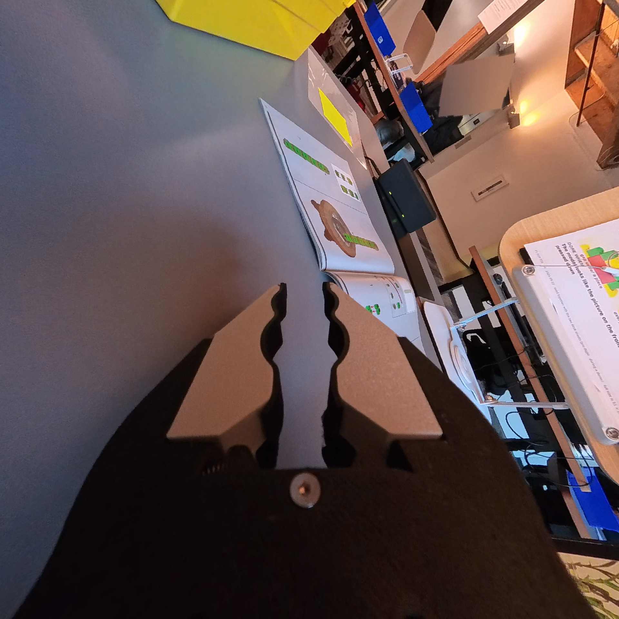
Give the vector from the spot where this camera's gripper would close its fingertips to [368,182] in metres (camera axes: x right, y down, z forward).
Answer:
(0.106, -0.210, 0.303)

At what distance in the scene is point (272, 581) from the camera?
0.131 feet

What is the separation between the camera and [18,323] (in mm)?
84

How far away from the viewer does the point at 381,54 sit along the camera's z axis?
1.991 m

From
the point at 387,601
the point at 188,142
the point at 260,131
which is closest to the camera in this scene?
the point at 387,601

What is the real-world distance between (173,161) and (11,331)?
0.396ft

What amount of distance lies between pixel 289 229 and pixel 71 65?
147 mm

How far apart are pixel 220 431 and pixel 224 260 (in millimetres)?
113

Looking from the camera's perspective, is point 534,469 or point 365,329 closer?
point 365,329

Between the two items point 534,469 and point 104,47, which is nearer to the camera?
point 104,47

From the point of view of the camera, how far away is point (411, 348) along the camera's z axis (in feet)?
0.296

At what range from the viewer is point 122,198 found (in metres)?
0.125

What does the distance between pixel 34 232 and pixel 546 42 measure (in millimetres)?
7783

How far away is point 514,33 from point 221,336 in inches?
285.29

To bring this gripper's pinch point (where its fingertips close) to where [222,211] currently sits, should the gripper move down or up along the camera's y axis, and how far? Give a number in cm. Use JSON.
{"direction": "up", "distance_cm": 5.1}

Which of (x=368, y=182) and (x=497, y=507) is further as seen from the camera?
(x=368, y=182)

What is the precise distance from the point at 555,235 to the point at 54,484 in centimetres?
49.8

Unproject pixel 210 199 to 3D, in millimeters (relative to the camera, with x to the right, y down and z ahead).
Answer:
(-64, -70, 166)

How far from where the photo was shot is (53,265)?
0.096 m

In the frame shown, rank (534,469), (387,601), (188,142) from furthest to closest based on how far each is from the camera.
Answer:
(534,469)
(188,142)
(387,601)

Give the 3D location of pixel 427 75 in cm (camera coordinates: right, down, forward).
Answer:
(124.9, -246.5, 273.7)

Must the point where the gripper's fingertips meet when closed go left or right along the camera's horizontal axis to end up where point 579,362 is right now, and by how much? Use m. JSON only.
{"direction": "right", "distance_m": 0.303}

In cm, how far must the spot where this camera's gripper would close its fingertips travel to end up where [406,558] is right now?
12.5

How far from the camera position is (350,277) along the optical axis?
249mm

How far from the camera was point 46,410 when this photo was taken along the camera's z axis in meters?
0.082

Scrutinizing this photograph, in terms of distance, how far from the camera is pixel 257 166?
8.66 inches

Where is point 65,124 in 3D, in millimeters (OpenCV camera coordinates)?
(-110, -83, 117)
